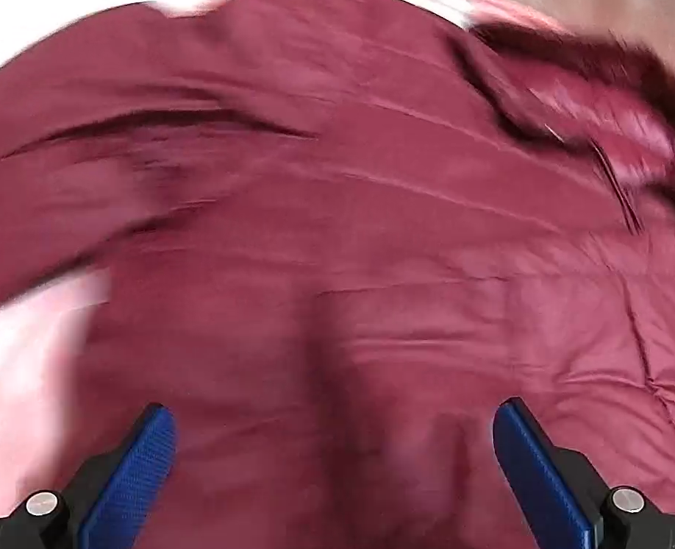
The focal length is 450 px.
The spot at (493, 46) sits 28.8 cm from the camera.
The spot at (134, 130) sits 17.2 cm from the camera.
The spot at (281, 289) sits 15.7 cm from the camera.
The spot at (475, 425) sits 13.5 cm from the camera.
